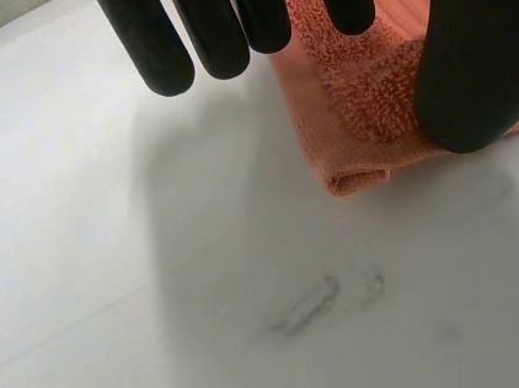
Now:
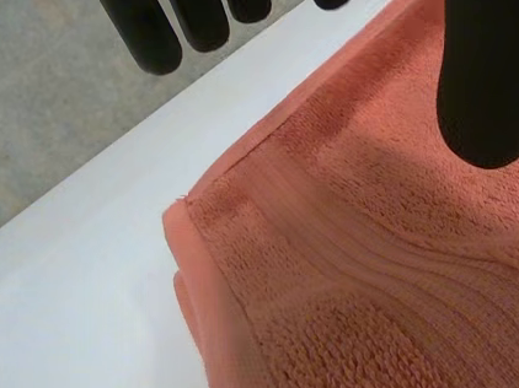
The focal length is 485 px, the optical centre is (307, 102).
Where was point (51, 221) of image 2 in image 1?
[63, 9]
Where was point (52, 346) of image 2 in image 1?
[56, 65]
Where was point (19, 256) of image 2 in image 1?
[32, 29]
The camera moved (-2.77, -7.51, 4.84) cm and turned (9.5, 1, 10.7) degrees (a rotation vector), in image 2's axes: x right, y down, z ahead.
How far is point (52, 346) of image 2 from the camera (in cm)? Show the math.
Match in image 1: (56, 65)
Lens distortion: small
Corrected for the turn = (56, 65) rotated by (-9.5, -1, -10.7) degrees = (48, 194)
Parallax in y = 194 - 346 = -152 px
Pixels from centre = 194 - 102 = 92 px
Depth = (focal length * move down - pixels from centre * move ahead) / parallax = (485 * (-7.51) - 92 * 4.84) / (-152) = (-3642.35 - 445.28) / (-152) = -4087.63 / (-152) = 26.9 cm
